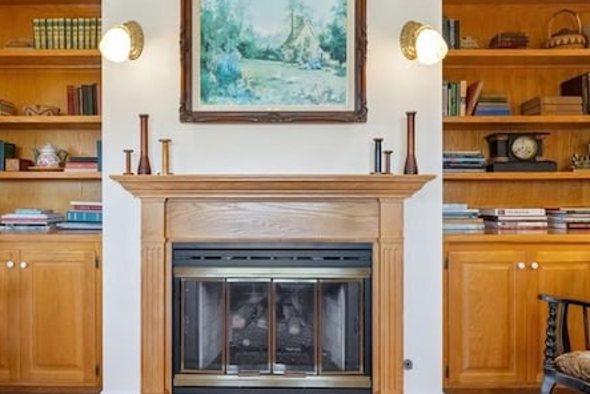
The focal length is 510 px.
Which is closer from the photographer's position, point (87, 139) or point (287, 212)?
point (287, 212)

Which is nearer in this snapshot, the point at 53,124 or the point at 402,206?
the point at 402,206

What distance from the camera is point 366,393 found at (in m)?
2.68

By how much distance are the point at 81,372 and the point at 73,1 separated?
89.1 inches

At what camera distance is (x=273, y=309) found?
269 cm

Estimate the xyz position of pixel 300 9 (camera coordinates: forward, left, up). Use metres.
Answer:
(2.70, -0.03, 0.99)

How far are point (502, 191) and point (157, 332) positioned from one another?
2.31m

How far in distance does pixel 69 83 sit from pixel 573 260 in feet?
10.6

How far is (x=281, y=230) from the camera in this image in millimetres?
2614

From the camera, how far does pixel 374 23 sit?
2.72 m

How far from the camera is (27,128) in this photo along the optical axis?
10.7 ft

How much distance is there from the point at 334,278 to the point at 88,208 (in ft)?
4.78

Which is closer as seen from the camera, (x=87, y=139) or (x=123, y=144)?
(x=123, y=144)

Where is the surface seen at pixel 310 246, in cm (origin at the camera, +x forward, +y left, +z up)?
(265, -8, -26)

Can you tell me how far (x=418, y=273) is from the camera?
2745 millimetres

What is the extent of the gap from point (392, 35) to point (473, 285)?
1.42 meters

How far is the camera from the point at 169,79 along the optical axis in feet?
8.80

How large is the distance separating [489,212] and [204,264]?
1.69 metres

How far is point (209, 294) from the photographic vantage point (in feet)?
8.79

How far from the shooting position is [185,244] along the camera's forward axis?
2630 mm

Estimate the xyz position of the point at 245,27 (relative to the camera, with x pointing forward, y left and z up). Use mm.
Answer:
(2696, 262, 897)
